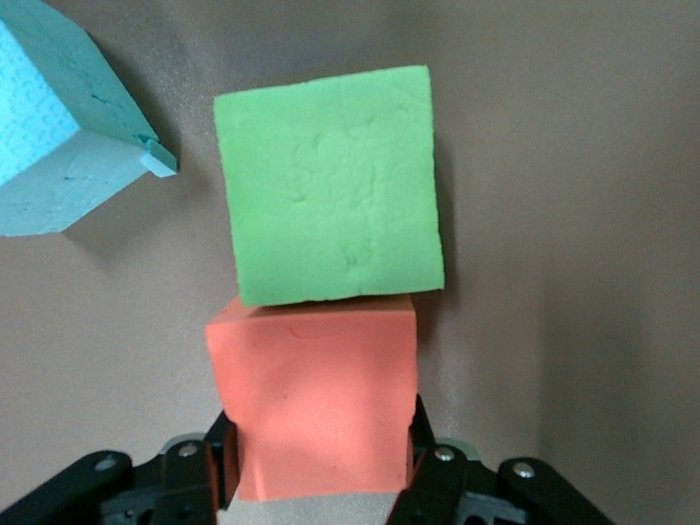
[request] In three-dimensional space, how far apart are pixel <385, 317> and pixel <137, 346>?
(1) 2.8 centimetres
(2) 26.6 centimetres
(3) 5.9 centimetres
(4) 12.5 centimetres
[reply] 4
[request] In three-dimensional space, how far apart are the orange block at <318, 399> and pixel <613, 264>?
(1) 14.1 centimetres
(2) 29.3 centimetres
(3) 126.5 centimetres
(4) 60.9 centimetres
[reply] 1
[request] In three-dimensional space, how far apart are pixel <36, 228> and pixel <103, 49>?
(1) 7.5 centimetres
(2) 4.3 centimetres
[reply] 1
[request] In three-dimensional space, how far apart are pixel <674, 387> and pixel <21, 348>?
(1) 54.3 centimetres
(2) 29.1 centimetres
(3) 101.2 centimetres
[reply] 2
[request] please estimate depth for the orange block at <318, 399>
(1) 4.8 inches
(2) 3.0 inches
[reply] 1
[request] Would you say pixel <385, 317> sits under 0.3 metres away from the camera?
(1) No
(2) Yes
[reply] 2
